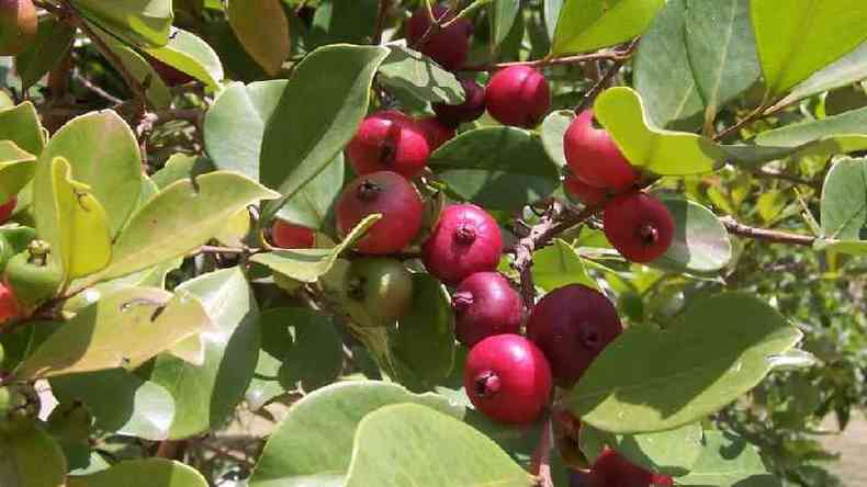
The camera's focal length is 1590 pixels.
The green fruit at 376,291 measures 2.1 centimetres across.
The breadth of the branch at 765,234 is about 0.4 centimetres.
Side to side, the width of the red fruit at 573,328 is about 2.7 centimetres.
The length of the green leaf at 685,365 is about 6.0 centimetres.
